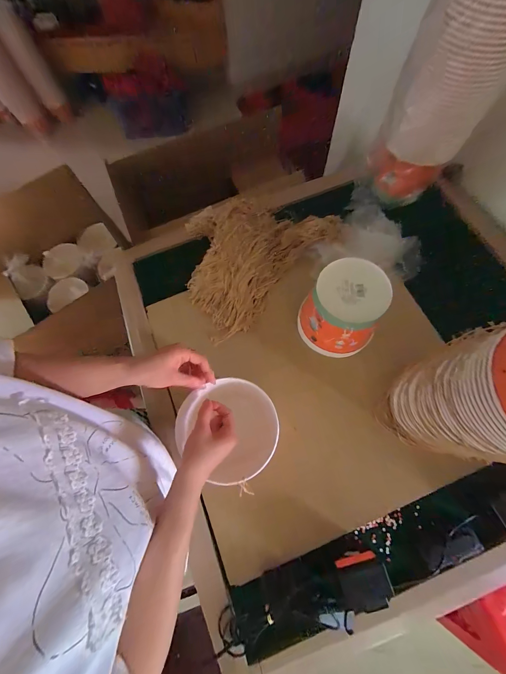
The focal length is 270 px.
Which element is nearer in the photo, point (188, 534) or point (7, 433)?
point (7, 433)

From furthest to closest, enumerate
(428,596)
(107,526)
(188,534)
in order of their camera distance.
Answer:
(428,596) > (188,534) > (107,526)

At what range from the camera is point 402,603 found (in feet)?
1.466

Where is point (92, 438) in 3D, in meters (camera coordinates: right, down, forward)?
(-0.190, 0.121, 0.317)

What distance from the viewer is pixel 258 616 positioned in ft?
1.436

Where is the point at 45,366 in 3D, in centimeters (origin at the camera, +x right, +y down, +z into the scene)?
(-27.9, 4.0, 36.0)

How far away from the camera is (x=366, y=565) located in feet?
1.454

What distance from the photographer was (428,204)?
68.8 cm

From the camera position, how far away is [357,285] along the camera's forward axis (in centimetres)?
48.0

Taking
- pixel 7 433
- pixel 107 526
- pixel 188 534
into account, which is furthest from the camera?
pixel 188 534

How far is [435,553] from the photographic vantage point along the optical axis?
465 millimetres

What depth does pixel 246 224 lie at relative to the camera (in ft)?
2.091

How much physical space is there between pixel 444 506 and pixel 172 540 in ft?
1.608

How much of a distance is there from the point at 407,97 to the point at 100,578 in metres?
0.829

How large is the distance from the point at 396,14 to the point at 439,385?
90.1cm

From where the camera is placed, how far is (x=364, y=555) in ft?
1.498

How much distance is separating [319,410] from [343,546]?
0.240 m

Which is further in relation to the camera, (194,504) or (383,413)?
(383,413)

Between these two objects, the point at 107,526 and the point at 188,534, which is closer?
the point at 107,526

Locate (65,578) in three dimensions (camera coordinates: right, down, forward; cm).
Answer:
(-15.1, 19.6, 21.7)

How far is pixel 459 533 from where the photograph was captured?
0.483m

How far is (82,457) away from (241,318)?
405mm

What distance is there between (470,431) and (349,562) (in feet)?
0.999
